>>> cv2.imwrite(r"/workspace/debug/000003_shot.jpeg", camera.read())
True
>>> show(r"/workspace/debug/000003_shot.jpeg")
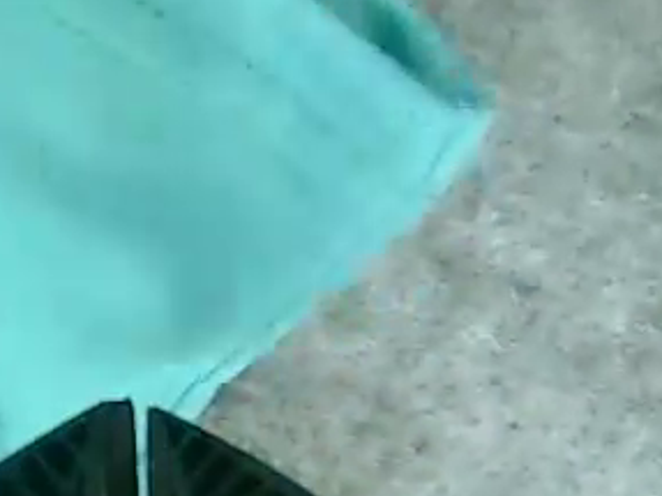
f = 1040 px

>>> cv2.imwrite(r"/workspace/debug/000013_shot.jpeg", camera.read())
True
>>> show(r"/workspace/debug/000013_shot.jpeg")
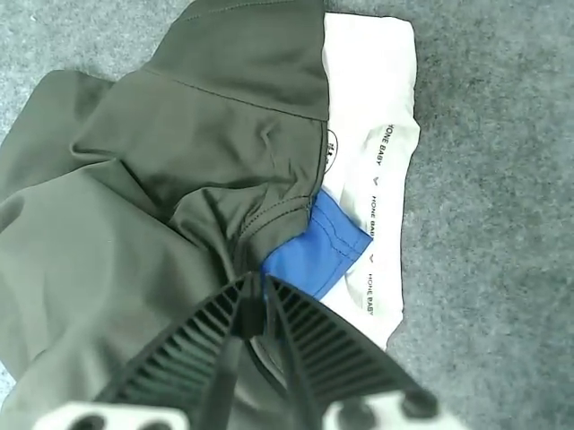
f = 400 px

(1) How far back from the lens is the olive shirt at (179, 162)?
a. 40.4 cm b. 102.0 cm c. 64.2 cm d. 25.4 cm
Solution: d. 25.4 cm
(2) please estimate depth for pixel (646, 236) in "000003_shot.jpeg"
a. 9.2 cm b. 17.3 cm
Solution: b. 17.3 cm
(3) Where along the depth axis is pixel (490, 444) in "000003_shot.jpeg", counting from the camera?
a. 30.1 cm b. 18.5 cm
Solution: b. 18.5 cm
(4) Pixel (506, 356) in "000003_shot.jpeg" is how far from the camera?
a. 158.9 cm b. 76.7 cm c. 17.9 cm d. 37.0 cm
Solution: c. 17.9 cm
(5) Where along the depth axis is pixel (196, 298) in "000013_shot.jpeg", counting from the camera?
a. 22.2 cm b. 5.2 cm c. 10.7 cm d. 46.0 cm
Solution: a. 22.2 cm
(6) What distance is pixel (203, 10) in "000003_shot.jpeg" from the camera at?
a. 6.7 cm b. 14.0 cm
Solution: b. 14.0 cm
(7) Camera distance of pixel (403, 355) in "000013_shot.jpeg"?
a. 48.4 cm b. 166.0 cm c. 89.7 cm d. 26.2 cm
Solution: d. 26.2 cm
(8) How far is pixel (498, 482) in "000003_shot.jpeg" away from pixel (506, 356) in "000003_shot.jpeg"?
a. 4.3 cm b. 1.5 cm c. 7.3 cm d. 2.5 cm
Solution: d. 2.5 cm
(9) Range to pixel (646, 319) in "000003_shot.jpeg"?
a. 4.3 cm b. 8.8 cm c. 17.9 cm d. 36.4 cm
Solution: c. 17.9 cm
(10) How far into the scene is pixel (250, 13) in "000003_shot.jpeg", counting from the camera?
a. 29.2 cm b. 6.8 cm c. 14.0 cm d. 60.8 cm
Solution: c. 14.0 cm
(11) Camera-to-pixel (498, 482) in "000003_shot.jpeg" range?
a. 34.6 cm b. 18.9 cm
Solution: b. 18.9 cm
